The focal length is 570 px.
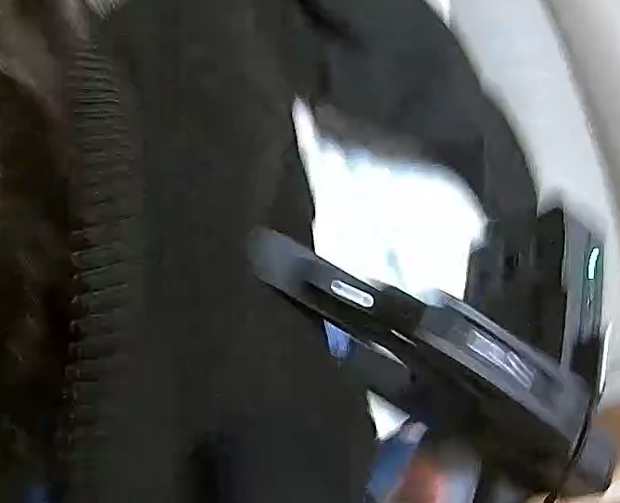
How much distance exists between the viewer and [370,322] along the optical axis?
6.14 inches

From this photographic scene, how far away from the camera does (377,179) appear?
49.7 cm

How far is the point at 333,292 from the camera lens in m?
0.152

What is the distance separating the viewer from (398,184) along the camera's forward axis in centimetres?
52.0

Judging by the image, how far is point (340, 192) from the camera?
17.97 inches

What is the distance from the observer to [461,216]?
591 mm

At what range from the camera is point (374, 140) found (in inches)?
19.07

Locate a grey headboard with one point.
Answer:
(529, 30)

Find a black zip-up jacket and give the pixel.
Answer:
(214, 178)

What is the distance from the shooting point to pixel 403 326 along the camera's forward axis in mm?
157
